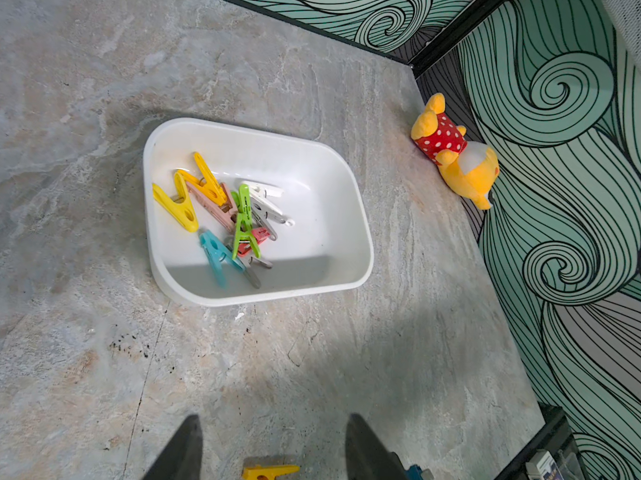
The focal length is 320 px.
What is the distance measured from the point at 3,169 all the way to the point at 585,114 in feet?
2.73

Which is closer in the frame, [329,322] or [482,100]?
[329,322]

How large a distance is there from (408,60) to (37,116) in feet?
2.56

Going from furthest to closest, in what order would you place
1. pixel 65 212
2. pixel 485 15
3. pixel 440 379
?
pixel 485 15 > pixel 440 379 > pixel 65 212

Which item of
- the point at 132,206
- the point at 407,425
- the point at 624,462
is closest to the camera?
the point at 132,206

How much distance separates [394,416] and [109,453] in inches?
12.47

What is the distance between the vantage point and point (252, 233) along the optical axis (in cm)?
33.3

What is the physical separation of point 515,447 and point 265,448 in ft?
1.47

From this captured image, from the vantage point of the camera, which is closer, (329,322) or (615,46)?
(329,322)

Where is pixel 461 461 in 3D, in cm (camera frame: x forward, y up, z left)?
(46.1, -28.0, -18.5)

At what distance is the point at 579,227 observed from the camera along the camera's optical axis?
0.65 meters

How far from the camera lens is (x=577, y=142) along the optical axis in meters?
0.64

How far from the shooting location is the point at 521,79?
2.258 ft

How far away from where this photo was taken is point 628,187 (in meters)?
0.60

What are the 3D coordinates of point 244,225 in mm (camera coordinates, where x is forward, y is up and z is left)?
(341, 14, 85)

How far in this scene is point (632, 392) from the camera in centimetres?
61.6

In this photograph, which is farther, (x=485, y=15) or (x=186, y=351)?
(x=485, y=15)

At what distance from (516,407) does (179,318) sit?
1.893 feet

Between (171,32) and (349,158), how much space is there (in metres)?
0.30

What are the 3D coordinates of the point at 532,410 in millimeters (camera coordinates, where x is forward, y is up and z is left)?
(615, -278, -361)

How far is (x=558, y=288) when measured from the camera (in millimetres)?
675

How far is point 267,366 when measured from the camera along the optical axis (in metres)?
0.33

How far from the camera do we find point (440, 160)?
2.088ft
